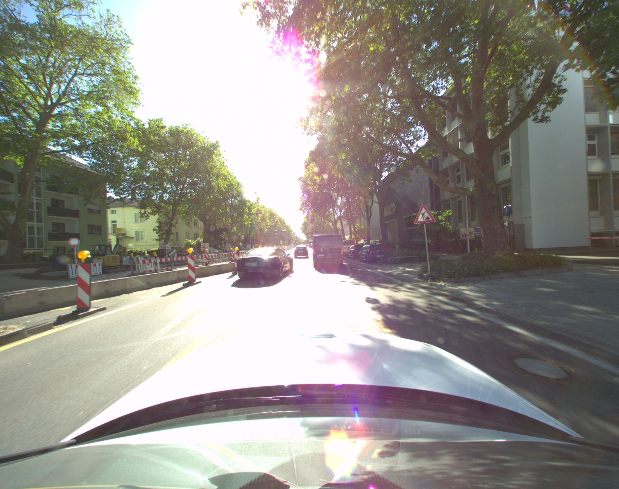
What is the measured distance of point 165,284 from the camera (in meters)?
9.61

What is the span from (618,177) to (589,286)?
66.0 ft

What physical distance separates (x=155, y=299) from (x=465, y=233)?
21.2 metres

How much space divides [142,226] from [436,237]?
49.9 meters

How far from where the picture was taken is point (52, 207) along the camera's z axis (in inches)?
1063

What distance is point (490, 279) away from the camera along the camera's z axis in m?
8.08

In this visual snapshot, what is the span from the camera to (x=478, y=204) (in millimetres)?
9677

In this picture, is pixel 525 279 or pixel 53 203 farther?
pixel 53 203

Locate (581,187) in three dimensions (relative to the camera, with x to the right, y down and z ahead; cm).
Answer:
(1937, -401, 1678)

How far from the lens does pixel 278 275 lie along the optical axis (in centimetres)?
1025

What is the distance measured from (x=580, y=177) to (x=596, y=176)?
1910 mm

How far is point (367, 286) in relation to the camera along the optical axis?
27.1 ft

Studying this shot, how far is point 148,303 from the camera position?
652 centimetres

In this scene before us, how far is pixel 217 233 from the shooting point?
60589 mm

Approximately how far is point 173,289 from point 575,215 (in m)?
25.8

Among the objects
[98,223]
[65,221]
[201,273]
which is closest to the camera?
[201,273]

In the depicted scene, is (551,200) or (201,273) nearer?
(201,273)

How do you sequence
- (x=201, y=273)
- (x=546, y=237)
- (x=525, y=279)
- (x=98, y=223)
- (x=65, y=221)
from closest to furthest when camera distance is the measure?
(x=525, y=279), (x=201, y=273), (x=546, y=237), (x=65, y=221), (x=98, y=223)

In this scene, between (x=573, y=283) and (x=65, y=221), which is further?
(x=65, y=221)

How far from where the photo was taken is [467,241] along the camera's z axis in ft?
56.7

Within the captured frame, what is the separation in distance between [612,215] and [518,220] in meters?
6.50

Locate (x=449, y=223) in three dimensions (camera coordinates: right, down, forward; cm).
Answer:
(1266, -185, 2160)

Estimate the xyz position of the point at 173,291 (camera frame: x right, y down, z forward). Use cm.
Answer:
(-493, 168, 812)
